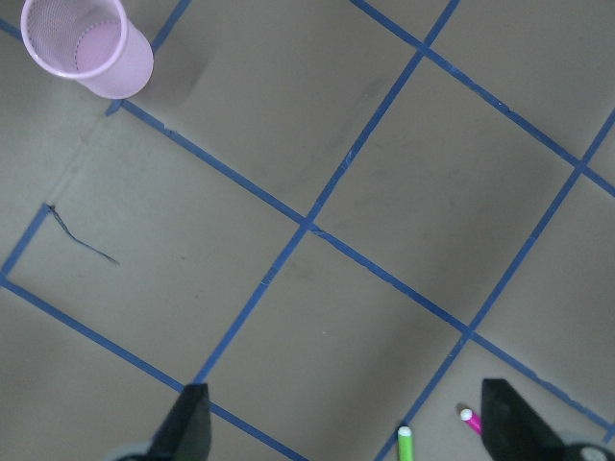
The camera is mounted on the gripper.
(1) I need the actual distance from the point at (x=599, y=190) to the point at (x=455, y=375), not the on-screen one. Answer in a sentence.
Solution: I get 11.1 inches.
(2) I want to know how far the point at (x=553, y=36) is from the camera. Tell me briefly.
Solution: 20.3 inches.
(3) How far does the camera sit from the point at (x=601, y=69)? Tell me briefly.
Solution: Close to 20.6 inches.
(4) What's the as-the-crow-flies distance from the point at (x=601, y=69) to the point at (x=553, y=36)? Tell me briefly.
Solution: roughly 2.8 inches
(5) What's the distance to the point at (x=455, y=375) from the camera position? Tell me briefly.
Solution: Depth: 21.3 inches.
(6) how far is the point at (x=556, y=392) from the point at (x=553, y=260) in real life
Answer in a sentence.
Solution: That's roughly 6.6 inches.
